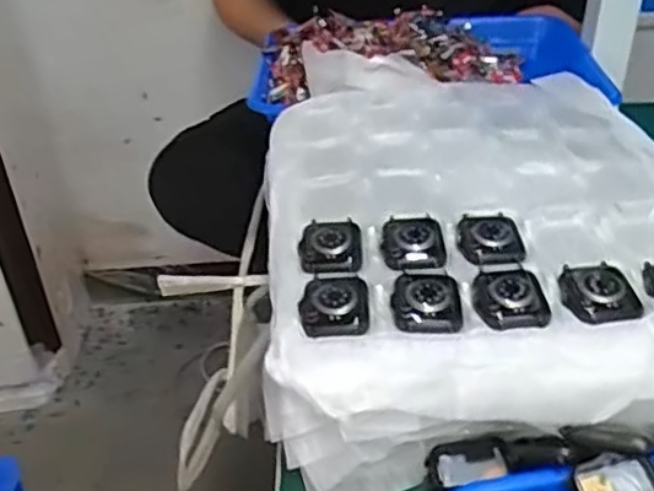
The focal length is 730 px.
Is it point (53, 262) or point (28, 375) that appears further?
point (53, 262)

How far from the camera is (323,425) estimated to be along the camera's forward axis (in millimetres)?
386

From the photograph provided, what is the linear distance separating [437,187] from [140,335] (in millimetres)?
1242

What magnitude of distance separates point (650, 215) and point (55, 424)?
1.309 metres

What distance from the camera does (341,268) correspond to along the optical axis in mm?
431

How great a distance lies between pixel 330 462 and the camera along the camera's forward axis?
384 mm

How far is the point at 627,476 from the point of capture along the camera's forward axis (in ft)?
1.185

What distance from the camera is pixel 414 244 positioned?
17.40 inches

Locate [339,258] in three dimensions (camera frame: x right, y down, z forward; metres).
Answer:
(0.007, 0.008, 0.437)

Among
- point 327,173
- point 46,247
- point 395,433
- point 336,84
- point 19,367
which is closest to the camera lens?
point 395,433

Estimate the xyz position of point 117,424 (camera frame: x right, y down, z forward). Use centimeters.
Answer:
(-42.4, 36.1, 147.4)

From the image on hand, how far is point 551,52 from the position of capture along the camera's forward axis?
804 mm

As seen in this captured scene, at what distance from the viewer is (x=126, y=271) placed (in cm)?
162.3

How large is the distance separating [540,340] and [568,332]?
0.054 ft

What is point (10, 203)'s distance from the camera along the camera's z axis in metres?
1.284

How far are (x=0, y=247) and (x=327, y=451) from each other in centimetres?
113.3

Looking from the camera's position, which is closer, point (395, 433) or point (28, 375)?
point (395, 433)

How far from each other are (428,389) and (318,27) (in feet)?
1.523

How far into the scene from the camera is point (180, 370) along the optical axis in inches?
58.17

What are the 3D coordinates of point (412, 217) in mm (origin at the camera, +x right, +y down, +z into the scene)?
(55, -18, 463)

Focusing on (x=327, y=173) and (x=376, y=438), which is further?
(x=327, y=173)

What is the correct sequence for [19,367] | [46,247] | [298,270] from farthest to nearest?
[46,247] → [19,367] → [298,270]

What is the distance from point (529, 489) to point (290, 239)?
19.7 centimetres
